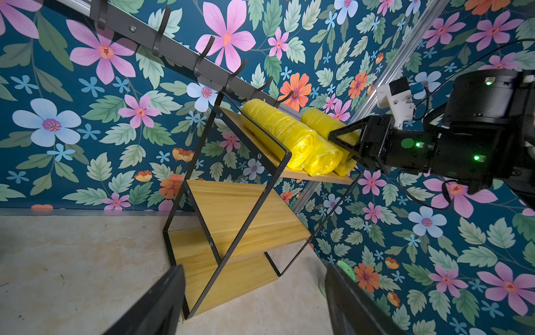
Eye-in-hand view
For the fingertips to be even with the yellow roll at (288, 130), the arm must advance 19 cm.
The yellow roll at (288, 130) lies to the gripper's right.
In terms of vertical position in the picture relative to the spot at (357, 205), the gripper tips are further down.
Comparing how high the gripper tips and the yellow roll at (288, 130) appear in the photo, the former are lower.
